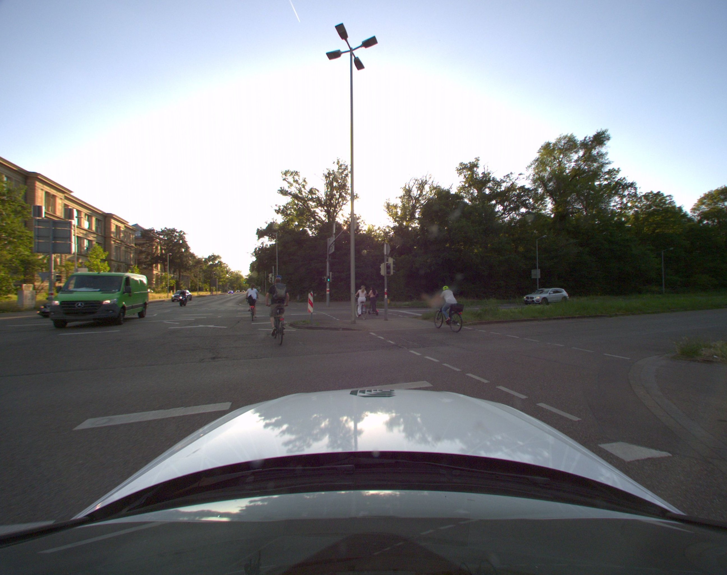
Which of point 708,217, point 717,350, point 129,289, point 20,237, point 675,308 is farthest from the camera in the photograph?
point 708,217

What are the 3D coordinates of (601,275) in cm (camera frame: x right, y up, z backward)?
(3407, 145, -3980)

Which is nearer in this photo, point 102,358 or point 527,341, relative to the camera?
point 102,358

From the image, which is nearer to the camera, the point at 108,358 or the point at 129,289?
the point at 108,358

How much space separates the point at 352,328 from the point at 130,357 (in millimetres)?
6272

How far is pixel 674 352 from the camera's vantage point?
6.25 metres

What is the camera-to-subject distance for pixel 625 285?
43905 millimetres

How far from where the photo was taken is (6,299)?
23.9 meters

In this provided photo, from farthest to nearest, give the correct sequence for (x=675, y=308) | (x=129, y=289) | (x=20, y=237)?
1. (x=20, y=237)
2. (x=675, y=308)
3. (x=129, y=289)

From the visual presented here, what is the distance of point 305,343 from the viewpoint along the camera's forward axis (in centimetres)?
777

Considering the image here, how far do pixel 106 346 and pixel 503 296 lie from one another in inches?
1404

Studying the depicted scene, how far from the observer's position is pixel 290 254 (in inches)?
1516

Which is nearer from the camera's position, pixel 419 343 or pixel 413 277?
pixel 419 343

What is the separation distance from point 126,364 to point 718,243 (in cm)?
8989

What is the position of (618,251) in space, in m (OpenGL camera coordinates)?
(37.85, 5.20, -41.23)

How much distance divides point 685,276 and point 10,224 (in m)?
100

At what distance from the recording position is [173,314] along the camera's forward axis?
1724 centimetres

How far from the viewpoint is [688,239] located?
2207 inches

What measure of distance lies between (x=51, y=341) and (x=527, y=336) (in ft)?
47.0

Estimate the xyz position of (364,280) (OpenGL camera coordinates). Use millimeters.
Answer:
(-452, 637, -32290)

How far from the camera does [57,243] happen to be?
69.4ft

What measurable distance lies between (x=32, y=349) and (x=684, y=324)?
2287cm

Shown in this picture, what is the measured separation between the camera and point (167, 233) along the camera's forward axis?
7417 centimetres
